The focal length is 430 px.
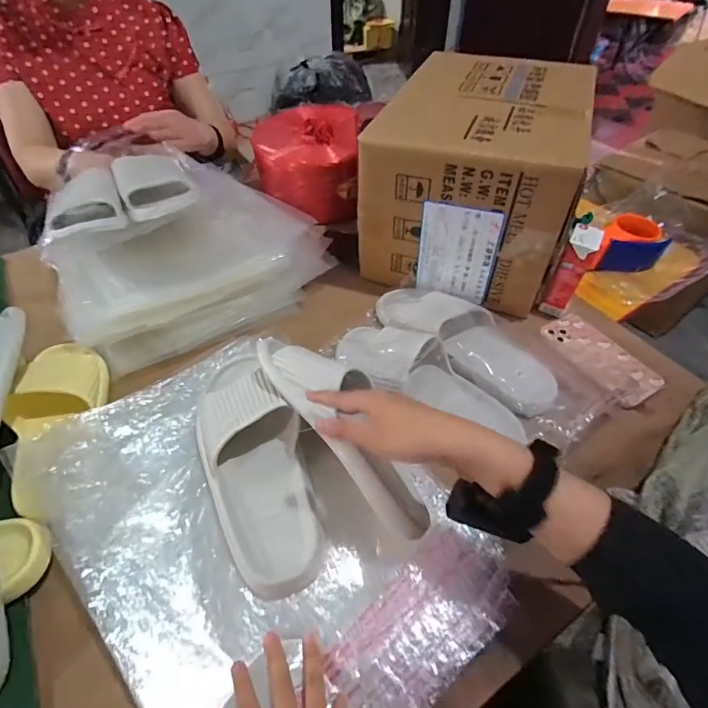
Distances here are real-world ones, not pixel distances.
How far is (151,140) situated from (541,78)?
0.641 meters

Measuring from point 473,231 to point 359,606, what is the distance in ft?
1.548

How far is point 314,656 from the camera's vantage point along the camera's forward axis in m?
0.394

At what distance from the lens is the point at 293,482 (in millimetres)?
465

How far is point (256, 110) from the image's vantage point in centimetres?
215.3

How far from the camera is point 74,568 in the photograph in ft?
1.320

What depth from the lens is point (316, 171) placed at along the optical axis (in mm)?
788

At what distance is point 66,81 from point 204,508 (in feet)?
2.789

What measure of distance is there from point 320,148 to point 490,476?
68.4cm

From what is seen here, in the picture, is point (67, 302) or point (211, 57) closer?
point (67, 302)

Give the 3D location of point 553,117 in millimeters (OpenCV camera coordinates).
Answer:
(262, -309, 568)

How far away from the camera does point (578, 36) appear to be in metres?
2.032

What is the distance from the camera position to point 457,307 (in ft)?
1.938

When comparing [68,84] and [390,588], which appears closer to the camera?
[390,588]

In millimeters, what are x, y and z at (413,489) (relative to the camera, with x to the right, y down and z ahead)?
(65, 147, 471)

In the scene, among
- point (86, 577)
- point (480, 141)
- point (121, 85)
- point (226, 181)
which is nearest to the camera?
point (86, 577)

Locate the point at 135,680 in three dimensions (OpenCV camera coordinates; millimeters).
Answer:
(-182, 272, 362)

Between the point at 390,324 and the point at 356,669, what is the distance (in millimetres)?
412

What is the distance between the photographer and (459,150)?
0.529 meters

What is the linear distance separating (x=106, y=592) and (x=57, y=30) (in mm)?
943

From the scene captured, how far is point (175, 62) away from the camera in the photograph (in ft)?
2.992

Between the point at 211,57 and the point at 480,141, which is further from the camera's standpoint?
the point at 211,57

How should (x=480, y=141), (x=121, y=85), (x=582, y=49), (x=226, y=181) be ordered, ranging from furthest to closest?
1. (x=582, y=49)
2. (x=121, y=85)
3. (x=226, y=181)
4. (x=480, y=141)
